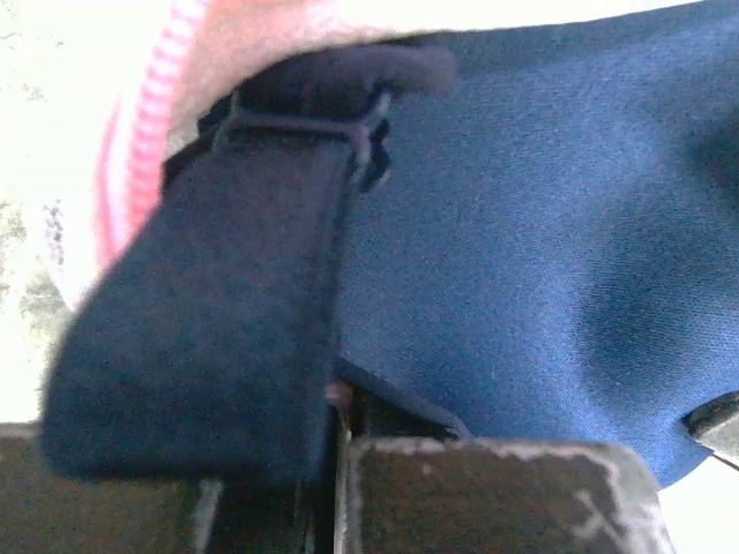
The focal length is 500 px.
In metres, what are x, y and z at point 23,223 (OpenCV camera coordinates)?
(-0.084, -0.013, 0.121)

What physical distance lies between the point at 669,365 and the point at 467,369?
42mm

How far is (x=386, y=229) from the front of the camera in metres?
0.100

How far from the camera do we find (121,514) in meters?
0.031

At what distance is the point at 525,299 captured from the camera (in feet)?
0.343

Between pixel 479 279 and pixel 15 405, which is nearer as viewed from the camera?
pixel 479 279

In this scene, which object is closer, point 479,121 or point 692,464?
point 479,121

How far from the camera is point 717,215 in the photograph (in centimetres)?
9.8

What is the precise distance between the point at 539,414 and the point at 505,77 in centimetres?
7.2

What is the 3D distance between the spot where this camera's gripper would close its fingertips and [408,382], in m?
0.040

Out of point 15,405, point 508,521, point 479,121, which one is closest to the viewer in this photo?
point 508,521

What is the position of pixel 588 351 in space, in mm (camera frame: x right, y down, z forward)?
(48, 16, 108)

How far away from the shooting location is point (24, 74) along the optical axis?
0.111 meters

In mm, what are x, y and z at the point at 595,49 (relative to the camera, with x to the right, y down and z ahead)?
(39, -40, 86)

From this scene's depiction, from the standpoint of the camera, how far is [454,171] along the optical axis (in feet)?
0.310

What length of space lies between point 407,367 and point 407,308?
14mm

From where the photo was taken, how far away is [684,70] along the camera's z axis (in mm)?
88

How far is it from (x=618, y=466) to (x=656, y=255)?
8.2 centimetres

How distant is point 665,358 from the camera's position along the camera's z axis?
103 mm

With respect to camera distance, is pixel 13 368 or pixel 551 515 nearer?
pixel 551 515

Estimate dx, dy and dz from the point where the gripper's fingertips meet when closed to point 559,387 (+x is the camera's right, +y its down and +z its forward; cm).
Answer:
(4.7, 0.6, -3.9)

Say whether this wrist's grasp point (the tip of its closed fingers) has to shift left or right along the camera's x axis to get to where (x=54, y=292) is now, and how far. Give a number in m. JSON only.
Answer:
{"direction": "left", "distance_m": 0.079}

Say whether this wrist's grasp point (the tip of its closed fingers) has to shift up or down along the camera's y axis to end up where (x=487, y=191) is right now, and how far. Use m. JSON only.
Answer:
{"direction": "up", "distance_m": 0.035}

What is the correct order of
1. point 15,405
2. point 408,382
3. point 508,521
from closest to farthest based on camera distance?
point 508,521
point 408,382
point 15,405

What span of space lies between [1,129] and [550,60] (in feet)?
0.384

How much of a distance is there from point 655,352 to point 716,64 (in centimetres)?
5.7

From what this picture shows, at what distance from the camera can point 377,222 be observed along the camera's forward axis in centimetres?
9.9
